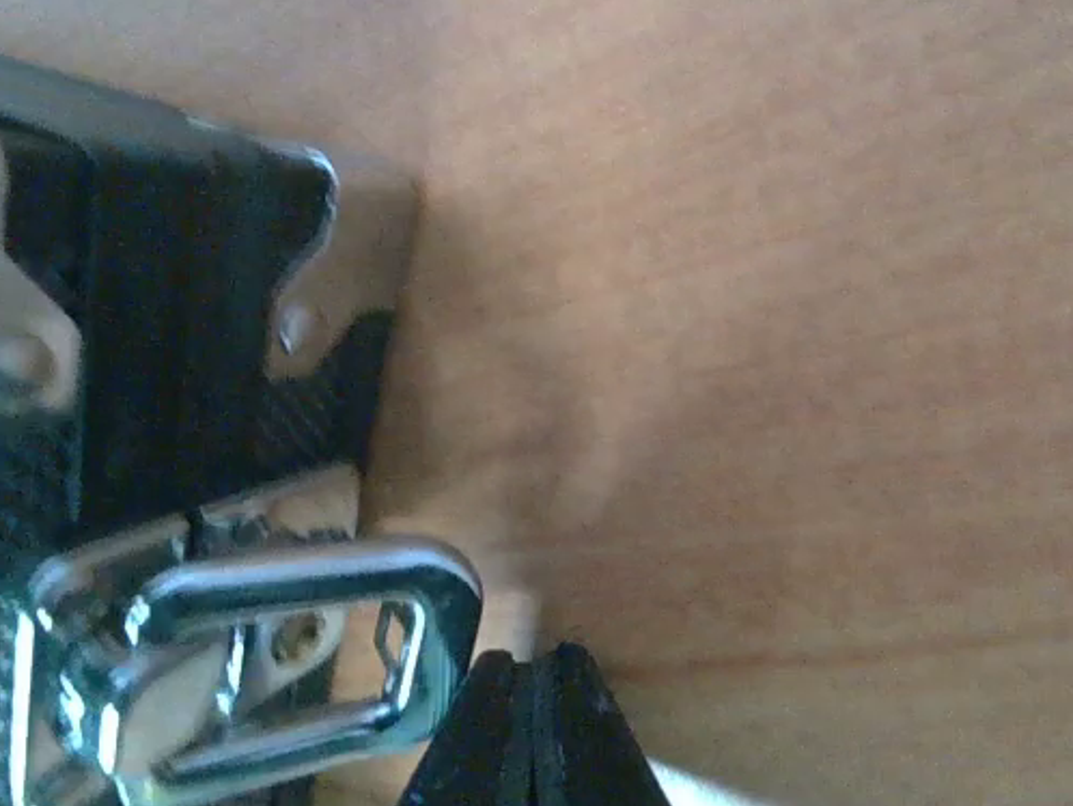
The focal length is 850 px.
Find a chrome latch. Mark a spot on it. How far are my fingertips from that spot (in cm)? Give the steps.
Where the fingertips would meet: pixel (532, 690), depth ≈ 9.5 cm
Chrome latch: pixel (169, 638), depth ≈ 7.0 cm
Ahead = object depth - fingertip depth = 7.0 - 9.5 = -2.5 cm
Right of the fingertips ≈ -3.1 cm
Down from the fingertips ≈ -1.3 cm
Straight-line distance = √(ahead² + right² + down²) = √((-2.5)² + (-3.1)² + (-1.3)²) = 4.2 cm
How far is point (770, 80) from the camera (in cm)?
7.4
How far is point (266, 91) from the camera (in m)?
0.103
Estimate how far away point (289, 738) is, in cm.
8.2
